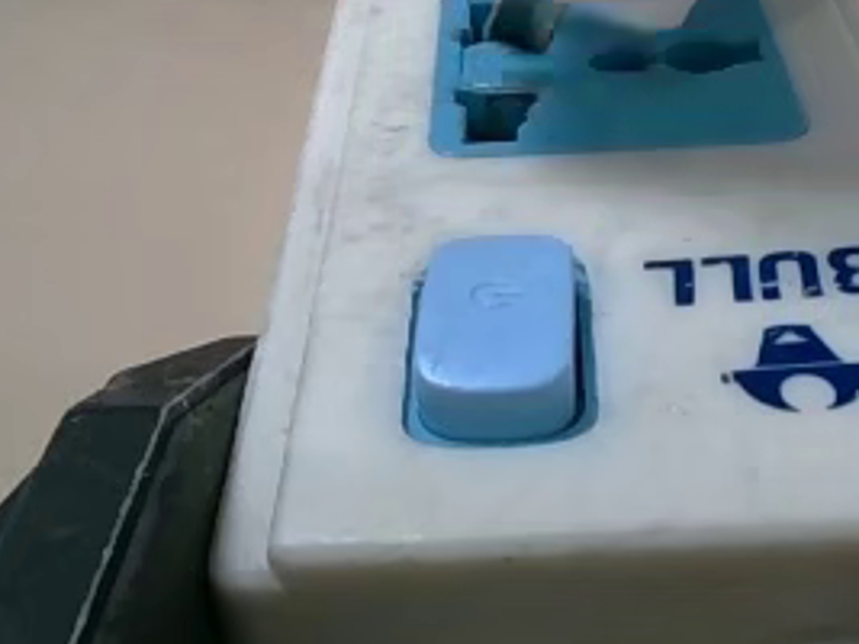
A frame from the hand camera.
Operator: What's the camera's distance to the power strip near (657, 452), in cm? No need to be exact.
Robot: 8 centimeters.
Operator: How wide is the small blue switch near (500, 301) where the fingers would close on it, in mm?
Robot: 11 millimeters.
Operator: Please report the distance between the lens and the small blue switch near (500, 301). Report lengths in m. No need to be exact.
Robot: 0.08 meters.
